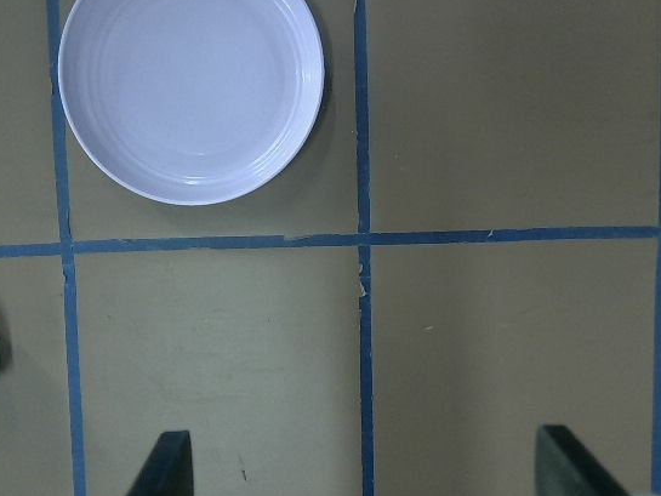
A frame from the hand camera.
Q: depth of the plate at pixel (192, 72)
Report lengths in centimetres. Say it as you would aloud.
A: Forty-four centimetres
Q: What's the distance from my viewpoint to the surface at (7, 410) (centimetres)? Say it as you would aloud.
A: Forty-seven centimetres
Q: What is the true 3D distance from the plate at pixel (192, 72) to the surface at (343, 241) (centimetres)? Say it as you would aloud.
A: Eighteen centimetres
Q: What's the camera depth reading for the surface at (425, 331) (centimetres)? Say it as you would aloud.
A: Forty-seven centimetres
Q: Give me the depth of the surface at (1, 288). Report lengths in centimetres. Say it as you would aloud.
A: Forty-six centimetres
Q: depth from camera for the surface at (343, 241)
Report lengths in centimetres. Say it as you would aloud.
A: Forty-six centimetres
